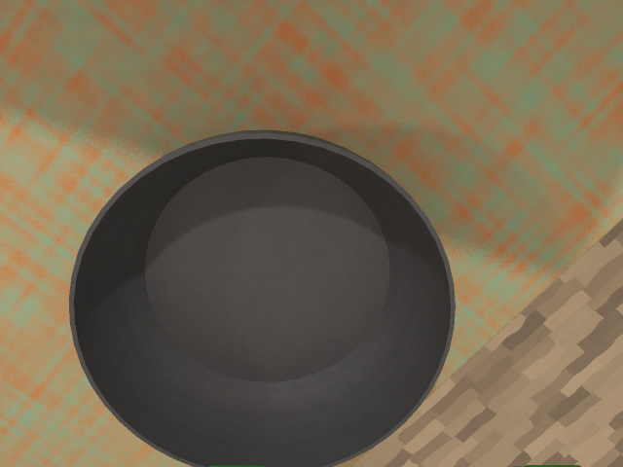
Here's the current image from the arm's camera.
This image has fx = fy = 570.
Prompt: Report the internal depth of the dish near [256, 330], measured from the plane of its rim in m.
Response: 0.036 m

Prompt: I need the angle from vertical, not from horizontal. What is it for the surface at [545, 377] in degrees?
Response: 90 deg

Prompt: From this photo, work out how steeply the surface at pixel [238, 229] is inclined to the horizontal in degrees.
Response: 0 deg

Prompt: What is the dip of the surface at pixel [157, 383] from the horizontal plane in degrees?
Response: 67 deg

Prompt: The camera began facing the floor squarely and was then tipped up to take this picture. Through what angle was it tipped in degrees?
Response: 19 deg

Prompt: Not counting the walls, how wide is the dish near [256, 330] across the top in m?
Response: 0.114 m

